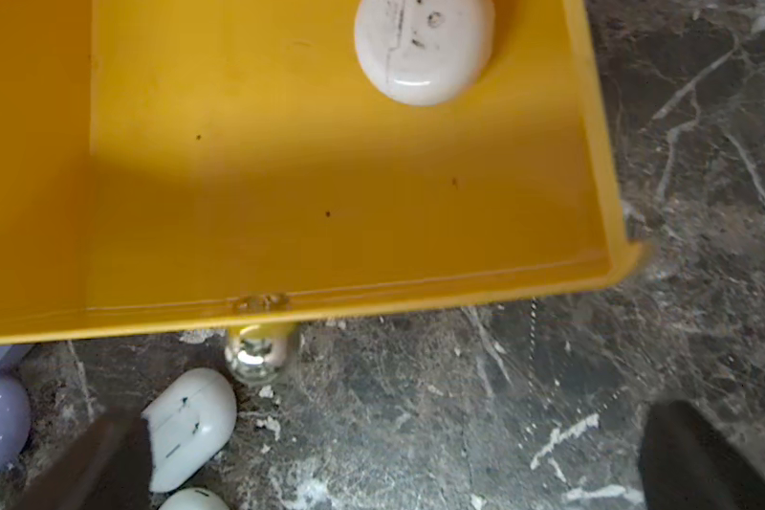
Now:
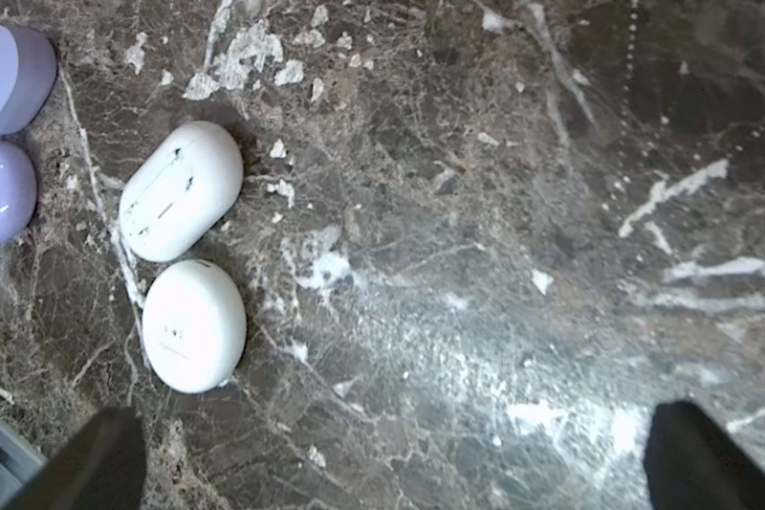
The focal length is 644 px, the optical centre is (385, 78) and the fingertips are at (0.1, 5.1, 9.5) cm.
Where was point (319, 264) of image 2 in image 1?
[303, 489]
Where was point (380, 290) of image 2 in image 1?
out of view
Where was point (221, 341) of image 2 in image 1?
out of view
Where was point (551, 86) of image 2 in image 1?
[479, 352]
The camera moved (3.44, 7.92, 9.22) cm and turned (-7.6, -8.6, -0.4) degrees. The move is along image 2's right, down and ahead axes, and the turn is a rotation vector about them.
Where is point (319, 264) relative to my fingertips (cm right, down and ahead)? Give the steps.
In image 1: (303, 489)
Lens distortion: small, but non-square pixels can throw off triangulation
Depth by eye ≈ 25.9 cm
Right of the camera ≈ -2.6 cm
Down from the camera ≈ 7.0 cm
Offset = (right, down, depth) − fingertips = (-2.6, 7.0, 25.9) − (0.1, 5.1, 9.5) = (-2.7, 1.9, 16.4) cm
Between the fingers? no
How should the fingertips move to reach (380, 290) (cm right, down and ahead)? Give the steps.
In image 1: out of view, so can't triangulate
Depth by eye ≈ 24.6 cm
Right of the camera ≈ -0.2 cm
Down from the camera ≈ 7.5 cm
Offset = (right, down, depth) − fingertips = (-0.2, 7.5, 24.6) − (0.1, 5.1, 9.5) = (-0.3, 2.4, 15.1) cm
Between the fingers? no
